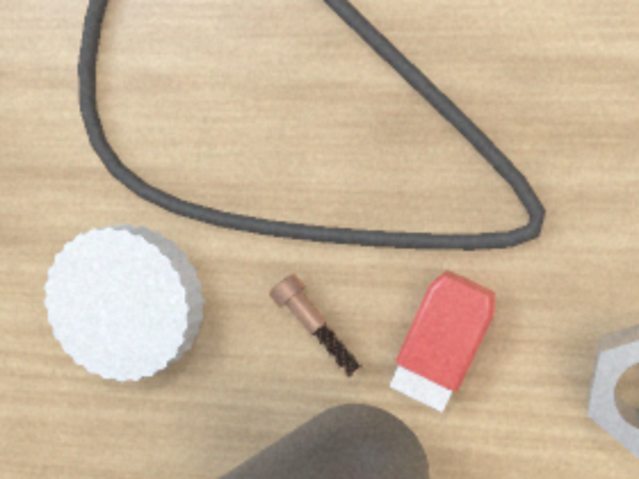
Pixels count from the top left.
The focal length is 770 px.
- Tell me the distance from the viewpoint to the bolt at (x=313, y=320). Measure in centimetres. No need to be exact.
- 29 centimetres
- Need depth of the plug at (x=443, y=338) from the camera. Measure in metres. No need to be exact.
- 0.27 metres
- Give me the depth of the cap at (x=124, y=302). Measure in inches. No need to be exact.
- 12 inches
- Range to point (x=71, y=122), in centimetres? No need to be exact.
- 32 centimetres
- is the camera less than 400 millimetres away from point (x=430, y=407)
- yes
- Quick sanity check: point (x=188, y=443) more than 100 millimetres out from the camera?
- yes
